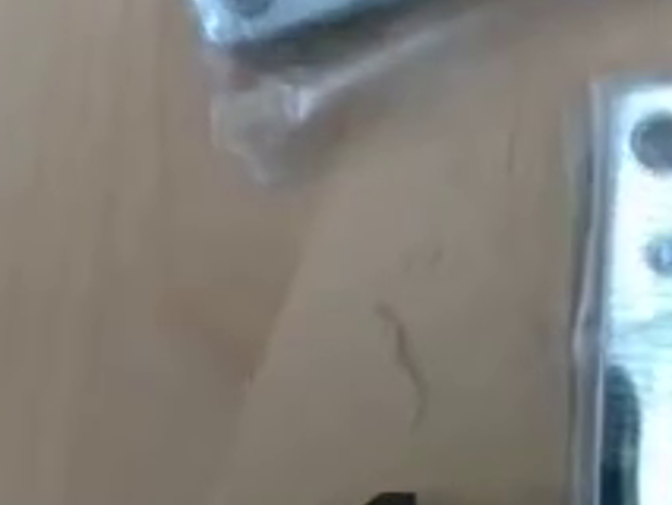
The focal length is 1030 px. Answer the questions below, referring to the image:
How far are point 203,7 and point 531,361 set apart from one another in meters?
0.05

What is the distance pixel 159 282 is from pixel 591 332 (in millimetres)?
48

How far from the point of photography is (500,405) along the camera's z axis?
10.7cm

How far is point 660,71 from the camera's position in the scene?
106mm

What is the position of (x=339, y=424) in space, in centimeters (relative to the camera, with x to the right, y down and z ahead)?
(0.1, 1.9, 11.2)

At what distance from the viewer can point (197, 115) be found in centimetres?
11.9

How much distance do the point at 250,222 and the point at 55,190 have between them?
0.075ft

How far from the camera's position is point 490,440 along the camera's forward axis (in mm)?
107

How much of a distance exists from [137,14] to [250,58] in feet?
0.05

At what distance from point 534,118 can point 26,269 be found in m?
0.06

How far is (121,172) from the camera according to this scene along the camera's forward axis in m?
0.12

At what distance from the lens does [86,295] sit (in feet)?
0.40

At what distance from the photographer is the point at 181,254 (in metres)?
0.12

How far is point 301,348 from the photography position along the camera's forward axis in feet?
0.37

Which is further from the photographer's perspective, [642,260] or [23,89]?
[23,89]

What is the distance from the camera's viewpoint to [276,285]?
0.377ft

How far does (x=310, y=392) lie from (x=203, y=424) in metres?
0.01

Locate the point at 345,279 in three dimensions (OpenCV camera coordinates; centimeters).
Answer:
(0.1, 0.3, 11.3)

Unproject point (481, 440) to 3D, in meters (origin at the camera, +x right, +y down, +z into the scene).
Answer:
(0.016, 0.020, 0.107)
